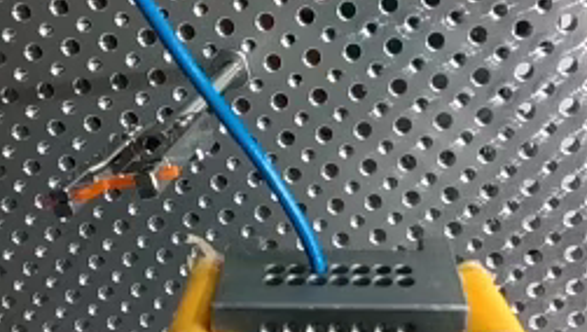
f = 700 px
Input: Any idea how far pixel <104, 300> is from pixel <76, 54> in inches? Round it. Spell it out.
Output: six inches
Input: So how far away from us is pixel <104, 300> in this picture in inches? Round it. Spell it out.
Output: sixteen inches
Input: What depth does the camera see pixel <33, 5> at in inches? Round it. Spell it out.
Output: fourteen inches
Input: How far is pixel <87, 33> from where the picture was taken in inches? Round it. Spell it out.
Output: fourteen inches
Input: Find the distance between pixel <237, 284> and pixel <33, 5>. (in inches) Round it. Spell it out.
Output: eleven inches
